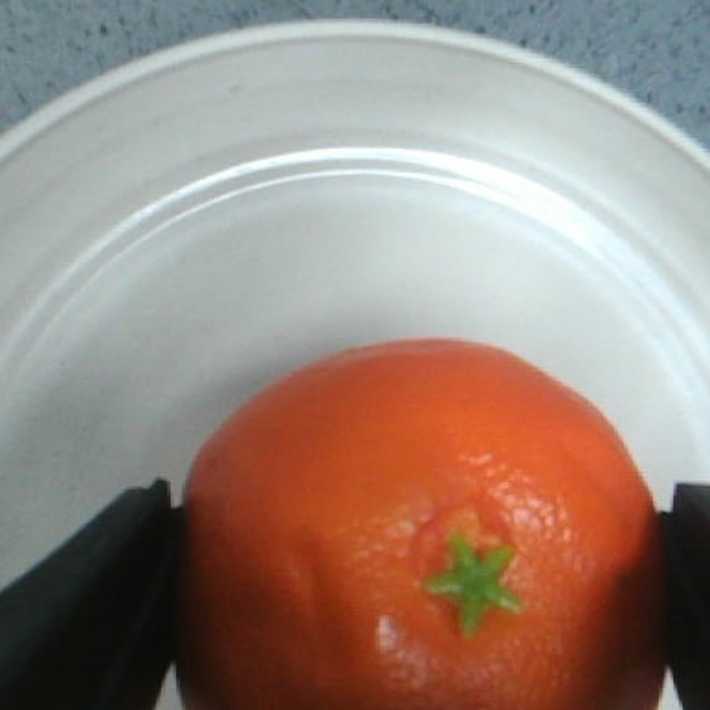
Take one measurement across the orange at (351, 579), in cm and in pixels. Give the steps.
Real size ≈ 5.8 cm
Endpoints: (182, 579), (661, 579)
Size in the image = 661 − 182 = 479 px
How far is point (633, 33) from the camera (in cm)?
22.0
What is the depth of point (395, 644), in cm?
9.2
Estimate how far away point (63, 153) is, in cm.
16.0
